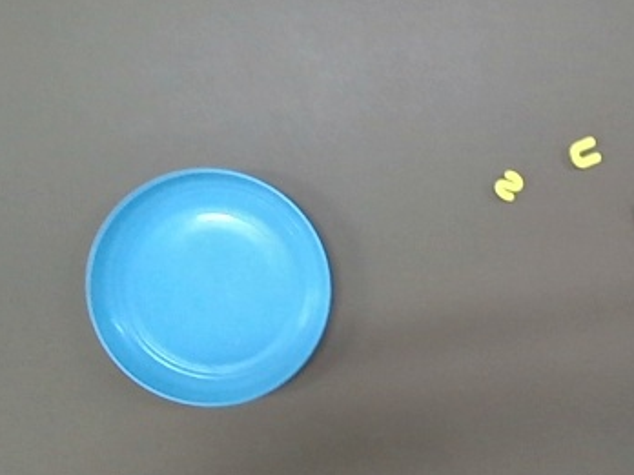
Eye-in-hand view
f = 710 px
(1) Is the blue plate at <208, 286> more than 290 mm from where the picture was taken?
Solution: Yep
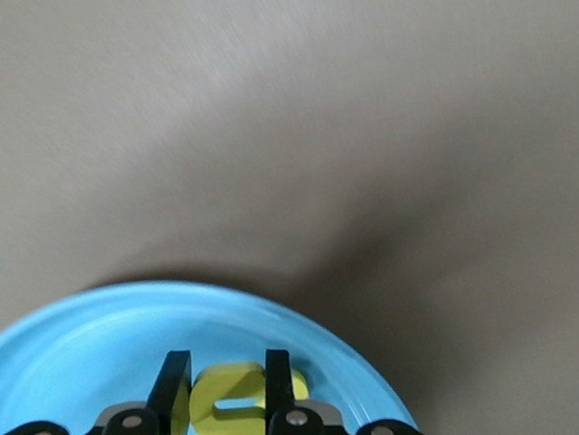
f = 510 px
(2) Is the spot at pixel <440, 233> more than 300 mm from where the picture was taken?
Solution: Nope
